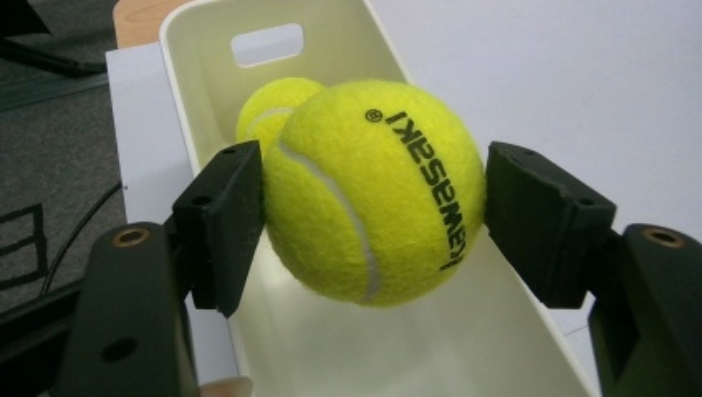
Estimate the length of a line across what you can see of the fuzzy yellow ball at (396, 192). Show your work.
Real size ≈ 5.8 cm
Edge pixels: (264, 192), (484, 192)
Size in pixels = 484 − 264 = 220 px
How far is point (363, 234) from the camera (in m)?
0.08
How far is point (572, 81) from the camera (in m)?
0.29
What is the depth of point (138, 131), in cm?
25.5
